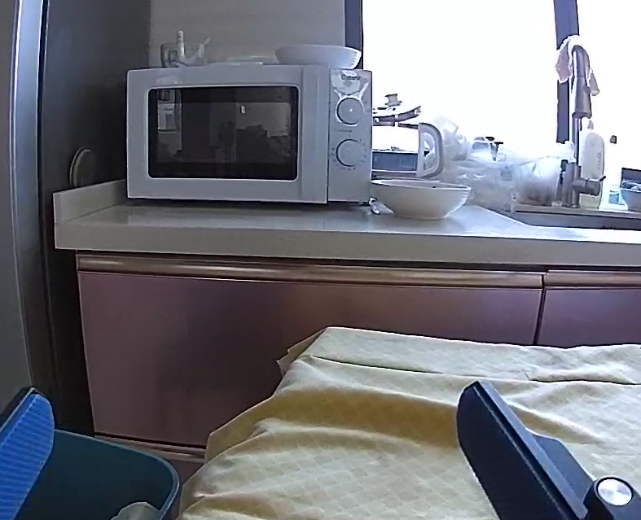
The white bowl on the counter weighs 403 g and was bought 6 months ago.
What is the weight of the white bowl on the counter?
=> 403 g
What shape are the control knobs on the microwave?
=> Round
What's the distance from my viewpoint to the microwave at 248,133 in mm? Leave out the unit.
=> 861
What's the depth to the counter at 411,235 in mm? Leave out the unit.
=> 703
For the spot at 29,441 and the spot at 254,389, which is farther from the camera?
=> spot at 254,389
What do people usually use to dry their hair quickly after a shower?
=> A hair dryer
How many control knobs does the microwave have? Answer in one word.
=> Two
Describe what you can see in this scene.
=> This is a kitchen with a white microwave and a white bowl on a pale counter above pinkish-brown cabinets. A bright window and a sink with a tall faucet are on the right. In front, a yellow cloth covers a surface, with a dark teal bin to its left and parts of a gripper at the edges.
